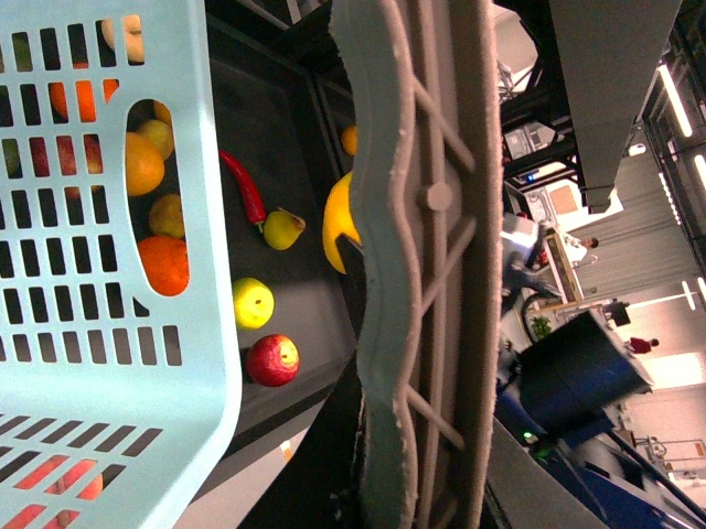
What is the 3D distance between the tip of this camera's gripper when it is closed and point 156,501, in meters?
0.143

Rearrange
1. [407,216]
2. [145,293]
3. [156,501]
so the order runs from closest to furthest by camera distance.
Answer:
1. [407,216]
2. [156,501]
3. [145,293]

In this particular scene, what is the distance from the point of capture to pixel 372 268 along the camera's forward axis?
64mm

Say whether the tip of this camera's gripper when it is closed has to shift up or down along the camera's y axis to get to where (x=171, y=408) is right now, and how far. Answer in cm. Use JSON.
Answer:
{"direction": "down", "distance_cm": 5.4}

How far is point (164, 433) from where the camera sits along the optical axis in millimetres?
222

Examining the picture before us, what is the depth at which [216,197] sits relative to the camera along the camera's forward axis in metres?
0.261

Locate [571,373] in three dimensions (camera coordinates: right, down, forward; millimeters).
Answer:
(135, 64, 268)

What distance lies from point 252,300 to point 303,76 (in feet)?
1.963

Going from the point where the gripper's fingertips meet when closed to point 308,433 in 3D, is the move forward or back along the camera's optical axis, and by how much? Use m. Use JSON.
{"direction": "back", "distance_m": 0.032}

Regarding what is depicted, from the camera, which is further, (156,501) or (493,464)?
(156,501)

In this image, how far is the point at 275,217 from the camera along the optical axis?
2.550ft

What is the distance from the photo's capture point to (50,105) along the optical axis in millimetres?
229

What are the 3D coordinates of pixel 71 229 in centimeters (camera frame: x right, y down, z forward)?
(-15.6, -2.2, 24.3)

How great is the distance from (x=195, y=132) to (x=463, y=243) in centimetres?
18.1

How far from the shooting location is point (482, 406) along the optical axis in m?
0.064

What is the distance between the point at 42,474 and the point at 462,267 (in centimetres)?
23.7

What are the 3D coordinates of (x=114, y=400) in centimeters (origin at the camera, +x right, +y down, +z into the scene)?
(-13.1, 7.3, 24.1)

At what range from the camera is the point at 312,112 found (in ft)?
3.268

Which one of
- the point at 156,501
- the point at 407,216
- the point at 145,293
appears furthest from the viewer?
the point at 145,293

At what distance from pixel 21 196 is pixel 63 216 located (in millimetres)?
27

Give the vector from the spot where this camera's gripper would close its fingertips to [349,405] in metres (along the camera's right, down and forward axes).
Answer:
(-0.009, 0.002, -0.026)

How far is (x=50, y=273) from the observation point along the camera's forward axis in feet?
0.798

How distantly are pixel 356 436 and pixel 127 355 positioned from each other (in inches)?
8.77

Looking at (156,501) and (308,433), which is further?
(156,501)

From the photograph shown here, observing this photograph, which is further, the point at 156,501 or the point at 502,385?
the point at 502,385

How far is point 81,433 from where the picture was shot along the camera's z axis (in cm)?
22.4

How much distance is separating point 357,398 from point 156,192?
2.045 ft
